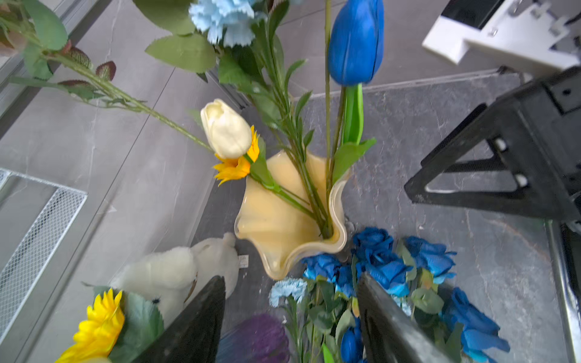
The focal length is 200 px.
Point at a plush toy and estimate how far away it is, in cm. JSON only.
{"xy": [170, 275], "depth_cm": 33.0}
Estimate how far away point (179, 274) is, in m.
0.336
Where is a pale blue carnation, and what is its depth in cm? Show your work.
Pixel: (289, 286)
Opposite edges: (269, 295), (306, 287)
Span in the image = sqrt((306 - 269)^2 + (295 - 287)^2) = 38 px
Actual span ≈ 6.9 cm
Distance from the camera = focal length * actual span / span in the image = 200 * 6.9 / 38 = 36.3 cm
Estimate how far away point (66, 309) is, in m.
0.399
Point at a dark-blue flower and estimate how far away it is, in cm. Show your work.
Pixel: (481, 338)
Opposite edges: (461, 340), (485, 315)
Span in the image = sqrt((485 - 461)^2 + (340 - 315)^2) = 35 px
Actual span ≈ 4.3 cm
Distance from the camera = focal length * actual span / span in the image = 200 * 4.3 / 35 = 24.6 cm
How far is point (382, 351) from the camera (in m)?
0.075
